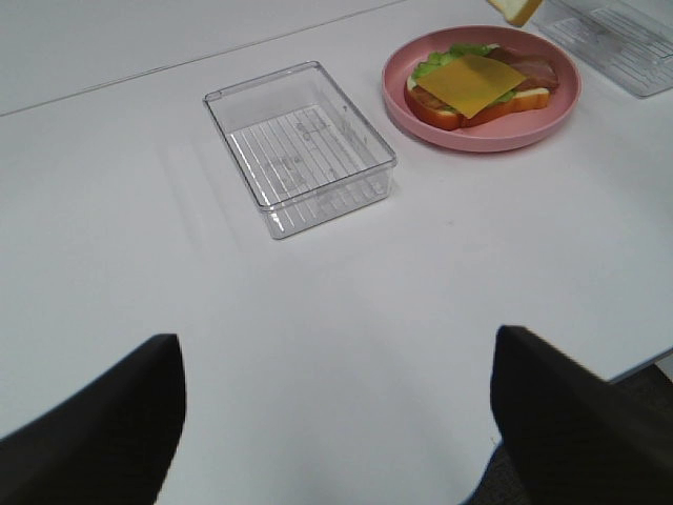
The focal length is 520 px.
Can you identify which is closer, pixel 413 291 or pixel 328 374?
pixel 328 374

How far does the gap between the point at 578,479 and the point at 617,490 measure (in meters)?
0.012

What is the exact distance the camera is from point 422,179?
1.686 feet

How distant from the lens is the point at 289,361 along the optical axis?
39.3 cm

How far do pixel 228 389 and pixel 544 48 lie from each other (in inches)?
19.64

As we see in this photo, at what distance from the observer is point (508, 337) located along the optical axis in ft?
0.363

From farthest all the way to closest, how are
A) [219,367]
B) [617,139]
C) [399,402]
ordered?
[617,139] > [219,367] > [399,402]

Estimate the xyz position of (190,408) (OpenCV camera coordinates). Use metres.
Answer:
(-0.103, 0.128, 0.375)

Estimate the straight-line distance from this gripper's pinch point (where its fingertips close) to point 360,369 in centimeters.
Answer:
27.4

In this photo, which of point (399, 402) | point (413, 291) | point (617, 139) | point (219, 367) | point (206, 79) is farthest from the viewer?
point (206, 79)

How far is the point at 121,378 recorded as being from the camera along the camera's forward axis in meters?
0.094

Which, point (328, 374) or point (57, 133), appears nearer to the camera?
point (328, 374)

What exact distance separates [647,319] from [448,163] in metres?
0.223

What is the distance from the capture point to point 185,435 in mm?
362

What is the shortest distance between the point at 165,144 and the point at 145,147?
0.022 m

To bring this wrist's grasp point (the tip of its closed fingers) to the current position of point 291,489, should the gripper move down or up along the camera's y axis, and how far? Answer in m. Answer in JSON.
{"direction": "down", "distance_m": 0.135}

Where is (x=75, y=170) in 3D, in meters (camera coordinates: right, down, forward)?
(-0.276, -0.062, 0.556)

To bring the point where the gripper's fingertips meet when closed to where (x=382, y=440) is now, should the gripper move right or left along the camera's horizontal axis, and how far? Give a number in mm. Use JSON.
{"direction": "right", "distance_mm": 32}

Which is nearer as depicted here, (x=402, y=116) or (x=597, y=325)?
(x=597, y=325)

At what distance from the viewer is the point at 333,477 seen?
1.108 feet

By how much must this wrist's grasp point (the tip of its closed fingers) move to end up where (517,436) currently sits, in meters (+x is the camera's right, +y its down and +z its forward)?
(0.038, 0.010, -0.014)

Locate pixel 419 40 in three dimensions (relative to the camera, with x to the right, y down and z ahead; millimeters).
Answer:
(101, -227, 626)

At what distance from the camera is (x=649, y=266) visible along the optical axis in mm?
428

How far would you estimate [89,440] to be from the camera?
0.254 feet

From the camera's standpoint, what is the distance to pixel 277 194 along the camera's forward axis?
0.513 meters

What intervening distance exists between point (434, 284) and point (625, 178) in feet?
0.731

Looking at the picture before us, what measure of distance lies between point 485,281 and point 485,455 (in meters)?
0.139
